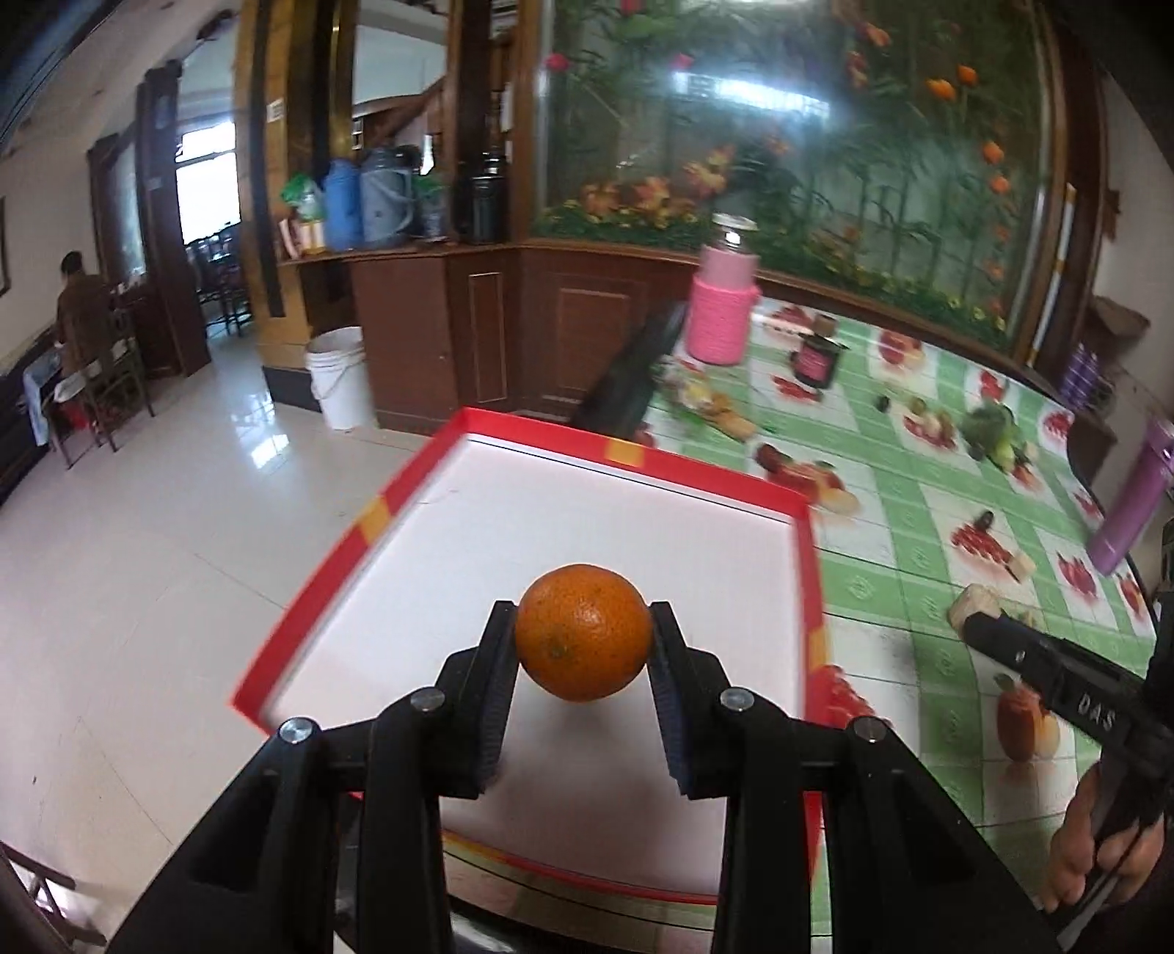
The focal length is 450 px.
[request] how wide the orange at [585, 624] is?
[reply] 33 mm.
